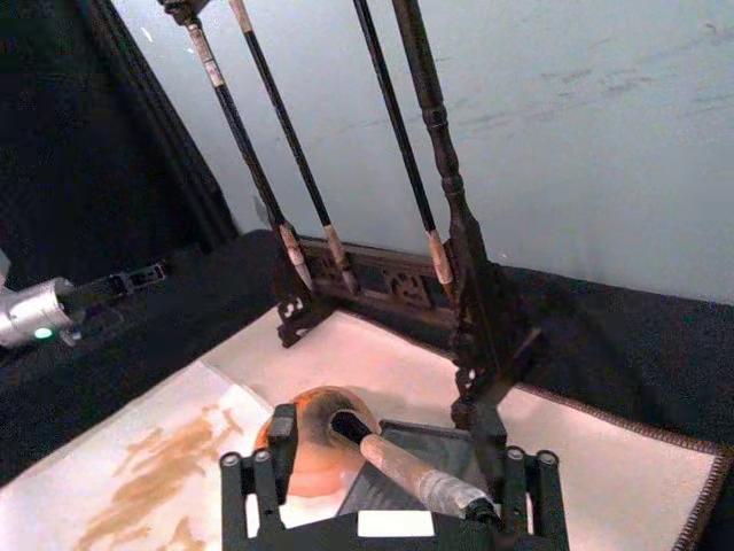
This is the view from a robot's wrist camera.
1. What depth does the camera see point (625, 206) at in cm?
About 35.3 cm from the camera.
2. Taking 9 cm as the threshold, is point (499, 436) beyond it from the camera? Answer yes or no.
yes
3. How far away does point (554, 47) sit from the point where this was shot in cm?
About 33.1 cm from the camera.
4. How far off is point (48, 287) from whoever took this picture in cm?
Roughly 48.3 cm.
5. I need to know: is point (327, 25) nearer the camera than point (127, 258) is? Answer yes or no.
yes
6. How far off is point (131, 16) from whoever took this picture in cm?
I'd estimate 92.7 cm.
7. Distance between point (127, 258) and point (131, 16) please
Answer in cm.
About 51.1 cm.
